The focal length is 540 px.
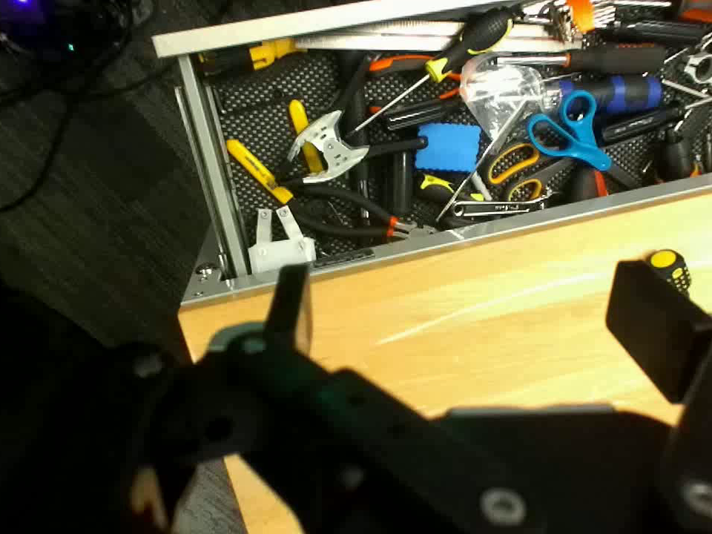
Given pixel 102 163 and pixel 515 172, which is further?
pixel 102 163

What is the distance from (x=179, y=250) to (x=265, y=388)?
123.2 cm

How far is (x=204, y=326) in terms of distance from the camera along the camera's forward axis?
521 mm

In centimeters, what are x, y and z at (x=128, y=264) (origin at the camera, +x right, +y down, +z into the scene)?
(-51.6, -0.6, 126.3)

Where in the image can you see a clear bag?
(496, 93)

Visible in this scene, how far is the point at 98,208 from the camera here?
4.017ft

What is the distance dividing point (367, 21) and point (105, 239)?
3.043ft

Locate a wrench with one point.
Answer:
(500, 208)

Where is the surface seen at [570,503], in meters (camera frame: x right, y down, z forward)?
(0.029, 0.032, 0.073)

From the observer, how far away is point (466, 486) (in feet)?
0.225

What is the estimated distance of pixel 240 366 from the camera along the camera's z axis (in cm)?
10.5

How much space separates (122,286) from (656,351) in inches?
51.03

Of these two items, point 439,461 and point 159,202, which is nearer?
point 439,461

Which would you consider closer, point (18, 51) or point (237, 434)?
point (237, 434)

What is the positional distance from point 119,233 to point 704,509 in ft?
4.309

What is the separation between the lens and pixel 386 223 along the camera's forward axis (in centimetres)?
62.6

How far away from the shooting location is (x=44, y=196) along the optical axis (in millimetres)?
1208

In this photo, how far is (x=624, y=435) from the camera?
3.36 inches

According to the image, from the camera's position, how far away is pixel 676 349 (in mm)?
121
